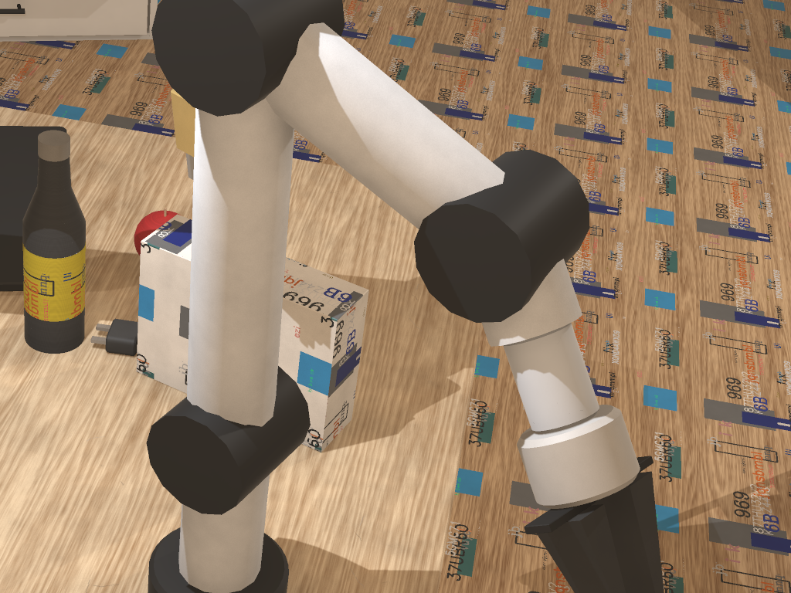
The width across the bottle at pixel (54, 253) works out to 6 cm.
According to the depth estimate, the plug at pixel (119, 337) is 157 cm from the camera.
